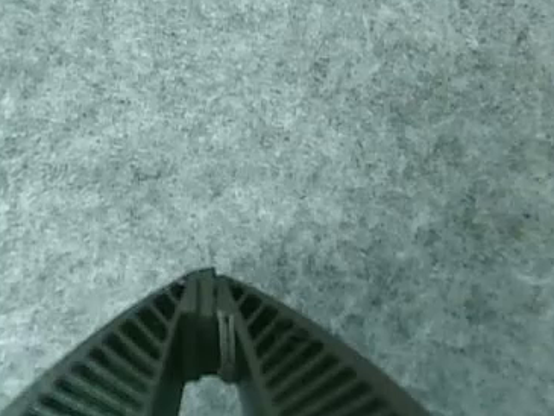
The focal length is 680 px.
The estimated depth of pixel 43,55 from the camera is 17.5 cm.
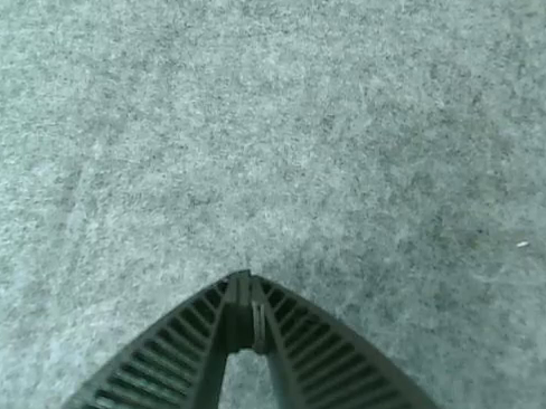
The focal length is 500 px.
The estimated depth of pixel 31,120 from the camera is 17.7 cm.
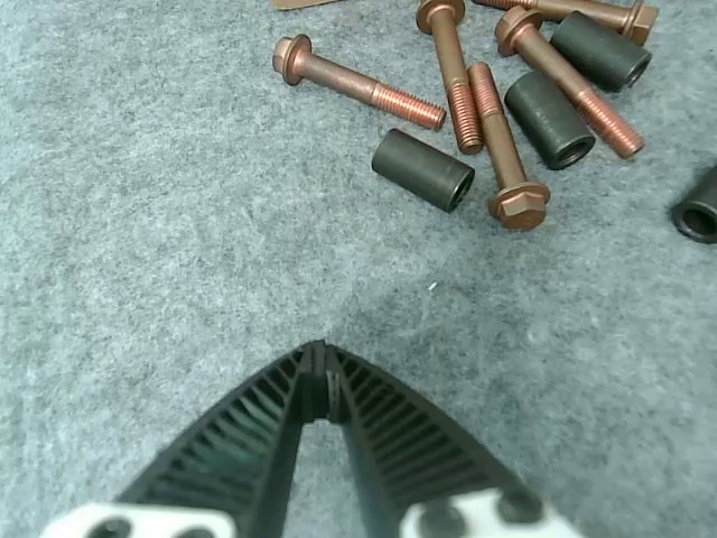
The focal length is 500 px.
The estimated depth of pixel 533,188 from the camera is 17.1 cm.
